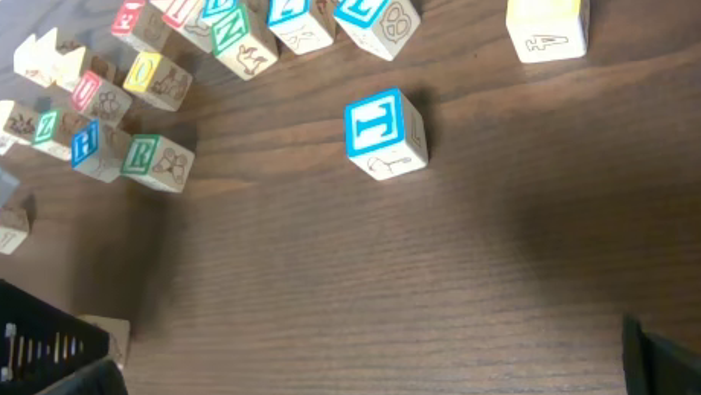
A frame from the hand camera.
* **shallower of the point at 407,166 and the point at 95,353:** The point at 407,166.
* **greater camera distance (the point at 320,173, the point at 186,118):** The point at 186,118.
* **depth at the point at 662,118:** 0.199m.
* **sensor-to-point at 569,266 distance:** 0.198m.
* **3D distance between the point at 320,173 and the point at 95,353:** 0.167m.
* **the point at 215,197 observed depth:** 0.318m.
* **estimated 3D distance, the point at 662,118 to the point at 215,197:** 0.247m.
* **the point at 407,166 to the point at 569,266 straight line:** 0.089m.
